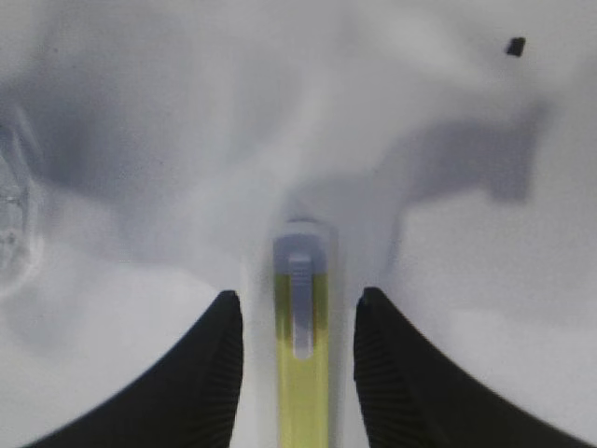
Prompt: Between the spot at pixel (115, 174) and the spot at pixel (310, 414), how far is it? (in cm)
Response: Approximately 9.0 centimeters.

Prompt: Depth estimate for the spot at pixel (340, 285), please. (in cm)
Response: The spot at pixel (340, 285) sits about 13.6 centimeters away.

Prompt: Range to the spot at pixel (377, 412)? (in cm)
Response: Estimated at 9.6 centimeters.

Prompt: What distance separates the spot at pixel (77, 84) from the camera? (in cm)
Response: Somewhere near 12.5 centimeters.

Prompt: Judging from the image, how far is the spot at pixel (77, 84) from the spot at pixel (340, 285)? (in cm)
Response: approx 9.2 centimeters

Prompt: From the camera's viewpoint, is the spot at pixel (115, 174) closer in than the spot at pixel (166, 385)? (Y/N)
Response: N

